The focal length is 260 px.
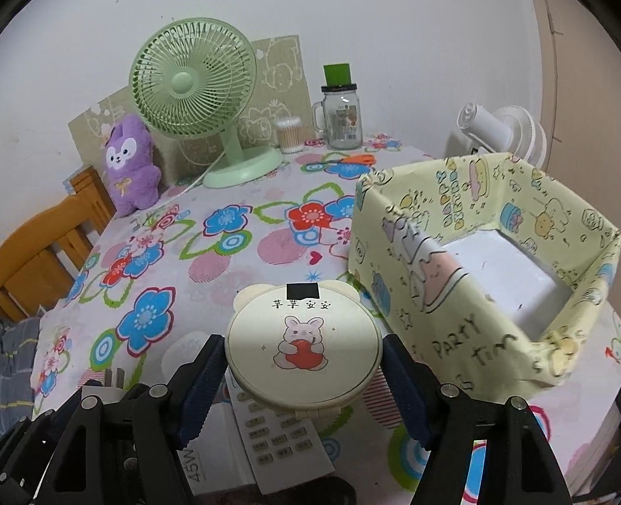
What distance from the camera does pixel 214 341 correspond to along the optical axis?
0.102 meters

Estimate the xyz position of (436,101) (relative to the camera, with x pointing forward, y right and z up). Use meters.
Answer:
(0.608, 0.376, 0.459)

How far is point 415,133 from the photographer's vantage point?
0.661 m

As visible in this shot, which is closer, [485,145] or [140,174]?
[140,174]

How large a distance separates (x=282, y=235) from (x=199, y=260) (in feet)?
0.337

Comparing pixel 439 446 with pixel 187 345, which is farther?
pixel 187 345

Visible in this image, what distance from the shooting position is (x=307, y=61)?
483mm

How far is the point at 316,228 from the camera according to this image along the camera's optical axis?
0.970 ft

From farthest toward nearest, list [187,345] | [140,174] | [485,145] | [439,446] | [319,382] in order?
[485,145]
[140,174]
[187,345]
[319,382]
[439,446]

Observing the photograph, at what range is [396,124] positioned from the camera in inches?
24.91

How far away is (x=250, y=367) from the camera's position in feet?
0.314

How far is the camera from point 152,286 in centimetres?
26.6

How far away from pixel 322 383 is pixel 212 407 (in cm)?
8.9

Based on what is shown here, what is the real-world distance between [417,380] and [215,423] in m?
0.121

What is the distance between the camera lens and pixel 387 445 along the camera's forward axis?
4.65 inches

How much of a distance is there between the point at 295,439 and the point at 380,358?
0.071m

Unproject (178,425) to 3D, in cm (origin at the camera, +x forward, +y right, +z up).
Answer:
(5.6, -3.9, -5.1)

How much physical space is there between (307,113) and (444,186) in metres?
0.485

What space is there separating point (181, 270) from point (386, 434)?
26.7 cm

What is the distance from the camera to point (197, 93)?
0.985ft

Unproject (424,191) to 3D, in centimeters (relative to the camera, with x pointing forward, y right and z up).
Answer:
(18.0, 8.7, 4.8)

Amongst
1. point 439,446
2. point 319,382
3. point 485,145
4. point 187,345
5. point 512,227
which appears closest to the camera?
point 439,446

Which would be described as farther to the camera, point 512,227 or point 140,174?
point 140,174
